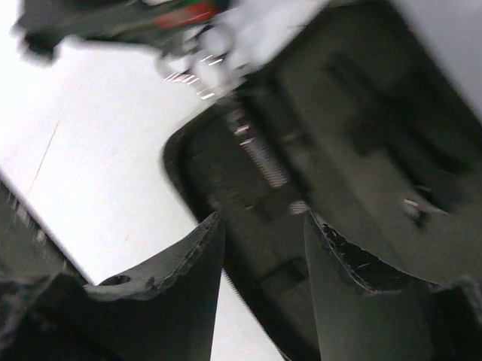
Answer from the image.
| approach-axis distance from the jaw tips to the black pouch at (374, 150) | 3.0 in |
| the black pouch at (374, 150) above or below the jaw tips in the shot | above |
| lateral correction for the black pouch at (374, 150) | right |
